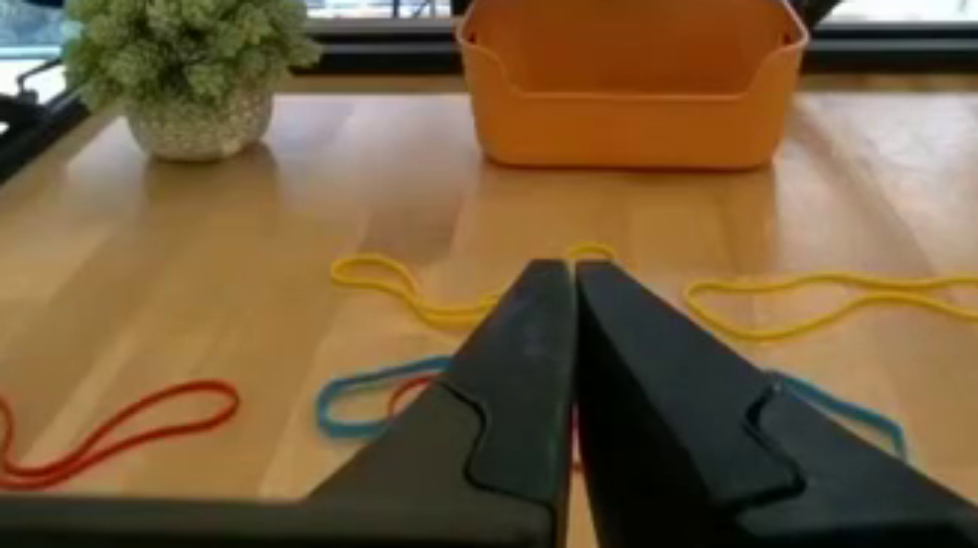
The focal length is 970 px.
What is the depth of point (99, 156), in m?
0.627
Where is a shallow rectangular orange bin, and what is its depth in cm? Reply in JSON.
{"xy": [684, 72], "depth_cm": 66.9}
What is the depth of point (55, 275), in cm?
48.6
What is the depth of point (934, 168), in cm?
56.4
